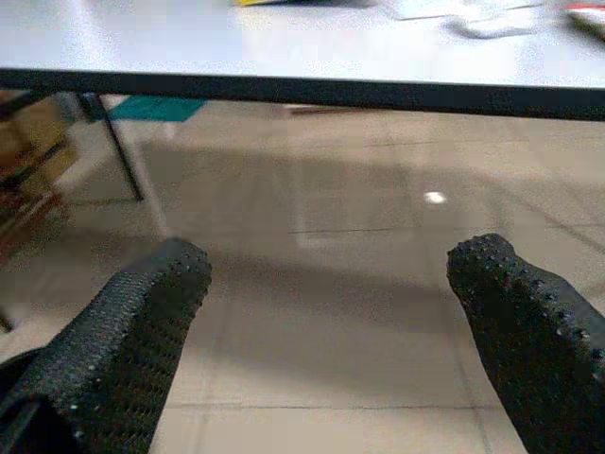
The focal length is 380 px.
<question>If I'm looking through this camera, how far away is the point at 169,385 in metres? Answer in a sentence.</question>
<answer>From the viewpoint of this photo, the point at 169,385 is 0.079 m away.</answer>
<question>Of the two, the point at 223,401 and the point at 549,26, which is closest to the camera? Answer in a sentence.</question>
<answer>Between the point at 223,401 and the point at 549,26, the one closer to the camera is the point at 549,26.</answer>
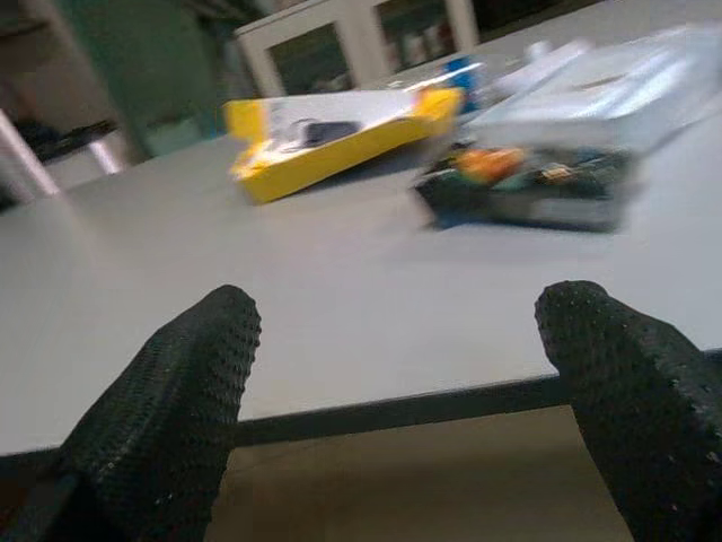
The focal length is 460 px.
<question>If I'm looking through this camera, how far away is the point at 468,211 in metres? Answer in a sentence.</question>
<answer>From the viewpoint of this photo, the point at 468,211 is 0.247 m away.</answer>
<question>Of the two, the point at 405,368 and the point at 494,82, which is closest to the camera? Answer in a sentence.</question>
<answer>Between the point at 405,368 and the point at 494,82, the one closer to the camera is the point at 405,368.</answer>
